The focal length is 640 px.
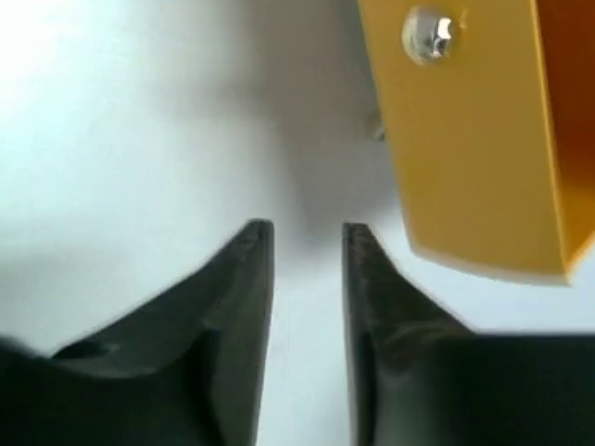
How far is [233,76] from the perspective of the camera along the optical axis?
13.52 inches

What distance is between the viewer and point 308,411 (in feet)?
1.355

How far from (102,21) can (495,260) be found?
0.693ft

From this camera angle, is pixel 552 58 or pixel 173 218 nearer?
pixel 552 58

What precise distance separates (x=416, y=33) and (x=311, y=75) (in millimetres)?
145

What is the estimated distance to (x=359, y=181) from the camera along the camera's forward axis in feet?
1.375

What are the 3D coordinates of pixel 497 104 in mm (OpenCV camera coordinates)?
(79, -47, 244)

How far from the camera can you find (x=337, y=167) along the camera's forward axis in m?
0.403

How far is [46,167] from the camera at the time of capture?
0.935ft

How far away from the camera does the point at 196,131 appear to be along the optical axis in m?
0.332

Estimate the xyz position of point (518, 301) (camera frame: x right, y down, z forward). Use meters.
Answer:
(0.201, 0.071, 0.577)

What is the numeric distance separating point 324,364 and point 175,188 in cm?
16.1

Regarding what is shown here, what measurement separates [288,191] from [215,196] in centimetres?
5.1

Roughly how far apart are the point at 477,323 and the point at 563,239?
0.621ft

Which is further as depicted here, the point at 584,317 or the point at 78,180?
the point at 584,317

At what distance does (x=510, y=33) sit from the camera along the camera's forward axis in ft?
0.743

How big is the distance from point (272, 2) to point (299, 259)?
0.153 m

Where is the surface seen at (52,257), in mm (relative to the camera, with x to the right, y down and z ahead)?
(-110, 15, 292)

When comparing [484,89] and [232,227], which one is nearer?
[484,89]

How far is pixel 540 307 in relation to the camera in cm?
60.8

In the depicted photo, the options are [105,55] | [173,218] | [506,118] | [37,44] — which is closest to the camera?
[506,118]

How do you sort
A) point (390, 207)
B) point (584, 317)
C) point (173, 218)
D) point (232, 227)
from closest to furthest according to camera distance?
point (173, 218) → point (232, 227) → point (390, 207) → point (584, 317)

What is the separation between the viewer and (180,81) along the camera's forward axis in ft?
1.058
